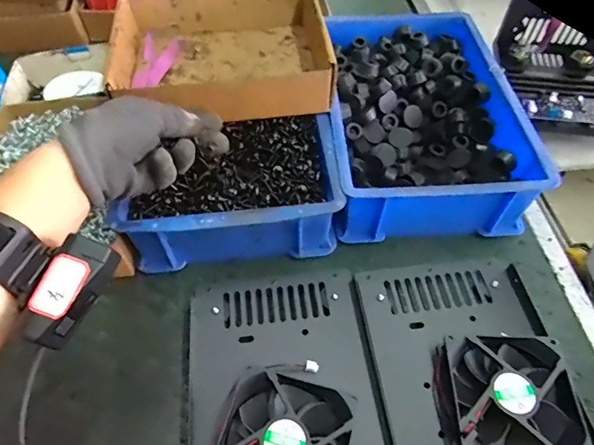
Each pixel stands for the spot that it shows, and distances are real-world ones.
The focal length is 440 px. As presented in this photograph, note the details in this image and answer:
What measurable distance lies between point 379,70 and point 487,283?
268 mm

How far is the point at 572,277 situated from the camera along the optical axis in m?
0.443

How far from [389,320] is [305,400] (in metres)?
0.103

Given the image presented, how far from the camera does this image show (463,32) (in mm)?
566

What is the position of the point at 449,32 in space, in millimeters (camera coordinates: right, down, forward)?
(198, -247, 573)

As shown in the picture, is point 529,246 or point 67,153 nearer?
point 67,153

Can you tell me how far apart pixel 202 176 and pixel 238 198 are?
5.1cm

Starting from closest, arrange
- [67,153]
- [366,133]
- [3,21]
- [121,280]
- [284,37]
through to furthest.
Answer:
[67,153] < [121,280] < [366,133] < [284,37] < [3,21]

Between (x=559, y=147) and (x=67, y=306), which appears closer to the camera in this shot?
(x=67, y=306)

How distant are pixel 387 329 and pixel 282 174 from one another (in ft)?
0.579

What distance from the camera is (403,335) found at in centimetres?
38.4

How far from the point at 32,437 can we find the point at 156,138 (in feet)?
0.851

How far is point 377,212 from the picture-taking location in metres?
0.416

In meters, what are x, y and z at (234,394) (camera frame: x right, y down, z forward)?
(-0.049, 0.133, 0.339)

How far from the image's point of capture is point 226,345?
1.248ft

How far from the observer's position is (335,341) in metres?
0.381

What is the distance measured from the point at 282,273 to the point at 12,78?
1.447 feet

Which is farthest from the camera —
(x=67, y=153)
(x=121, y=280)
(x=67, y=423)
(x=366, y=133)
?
(x=366, y=133)

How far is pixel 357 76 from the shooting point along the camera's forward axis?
20.01 inches

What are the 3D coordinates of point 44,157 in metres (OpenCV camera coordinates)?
(-0.172, -0.044, 0.298)

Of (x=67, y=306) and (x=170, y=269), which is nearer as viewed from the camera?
(x=67, y=306)

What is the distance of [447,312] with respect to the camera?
0.400 meters

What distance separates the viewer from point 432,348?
38.0cm
